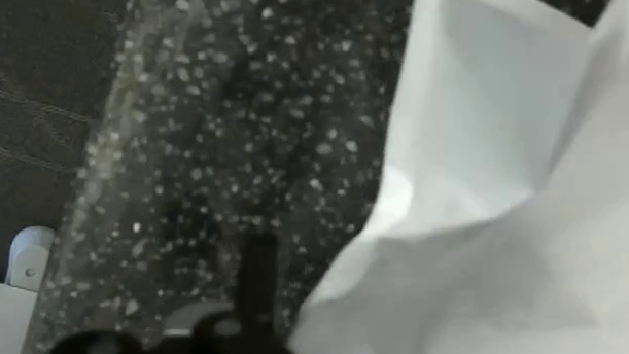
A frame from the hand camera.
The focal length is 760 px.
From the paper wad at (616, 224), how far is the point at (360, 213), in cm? 6.1 centimeters
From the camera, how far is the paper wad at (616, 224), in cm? 12.3 centimeters
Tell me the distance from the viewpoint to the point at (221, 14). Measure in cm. 15.2 centimeters
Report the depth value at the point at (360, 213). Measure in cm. 17.1 centimeters
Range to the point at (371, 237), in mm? 159 millimeters
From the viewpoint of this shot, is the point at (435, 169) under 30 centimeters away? yes
